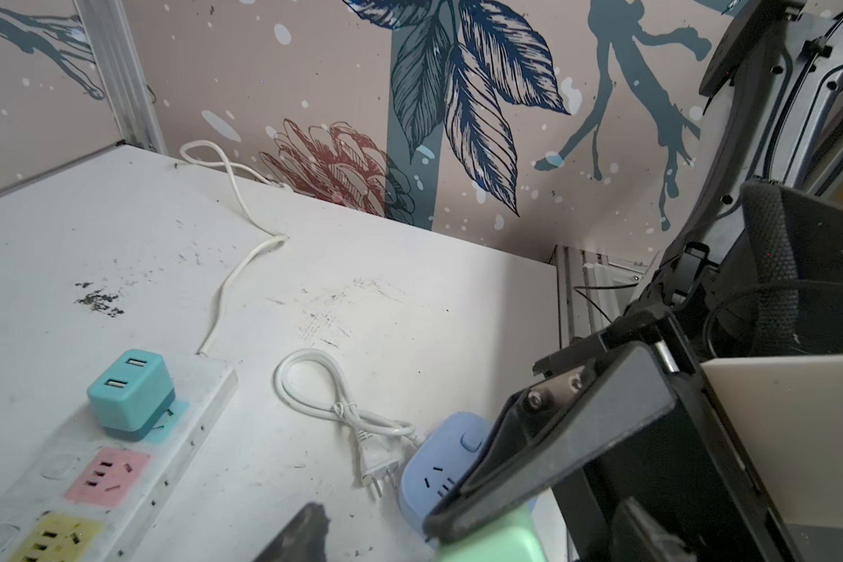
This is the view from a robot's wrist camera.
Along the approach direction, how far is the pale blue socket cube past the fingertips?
Something like 156 mm.
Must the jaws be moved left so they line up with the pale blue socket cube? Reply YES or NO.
YES.
